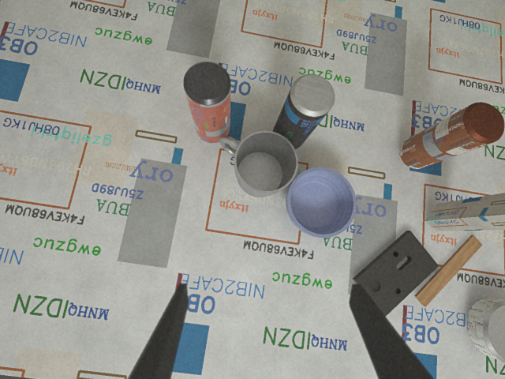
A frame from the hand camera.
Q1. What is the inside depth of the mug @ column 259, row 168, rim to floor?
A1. 7.0 cm

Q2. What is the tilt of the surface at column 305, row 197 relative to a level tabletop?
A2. 0°

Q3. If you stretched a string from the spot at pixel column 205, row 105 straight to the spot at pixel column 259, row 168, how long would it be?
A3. 15.1 cm

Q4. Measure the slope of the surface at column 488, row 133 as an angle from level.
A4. 0°

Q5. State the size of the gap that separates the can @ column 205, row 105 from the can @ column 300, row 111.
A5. 6.8 cm

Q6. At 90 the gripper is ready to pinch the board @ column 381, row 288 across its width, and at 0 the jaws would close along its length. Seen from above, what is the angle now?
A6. 38°

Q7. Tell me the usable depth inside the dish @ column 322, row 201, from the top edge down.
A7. 3.6 cm

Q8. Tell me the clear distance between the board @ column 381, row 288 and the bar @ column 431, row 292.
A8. 0.9 cm

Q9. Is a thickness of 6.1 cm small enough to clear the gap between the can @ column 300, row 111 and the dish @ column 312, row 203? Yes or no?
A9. no

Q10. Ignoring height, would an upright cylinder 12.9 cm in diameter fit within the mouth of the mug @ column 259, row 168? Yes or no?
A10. no

